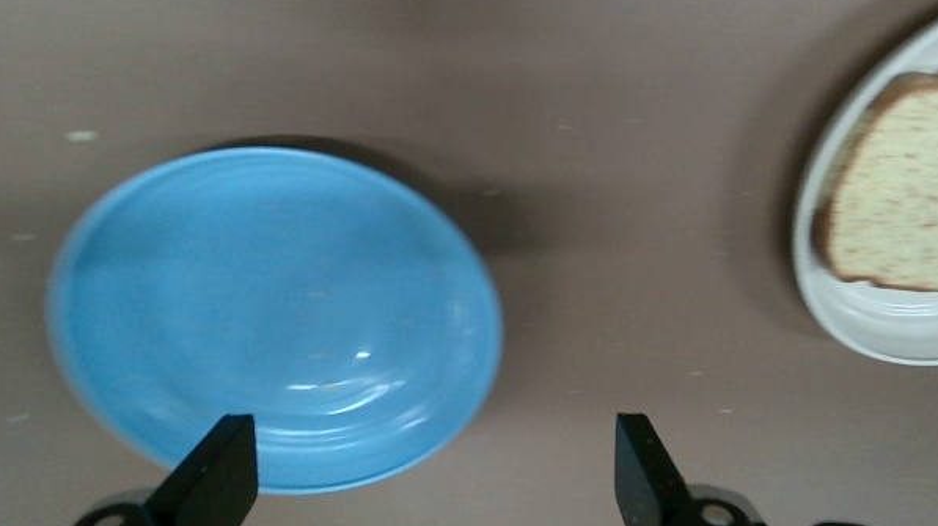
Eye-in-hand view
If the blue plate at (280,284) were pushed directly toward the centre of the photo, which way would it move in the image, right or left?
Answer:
right
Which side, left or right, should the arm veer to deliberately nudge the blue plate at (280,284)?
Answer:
left
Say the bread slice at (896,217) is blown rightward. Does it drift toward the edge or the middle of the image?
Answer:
the edge
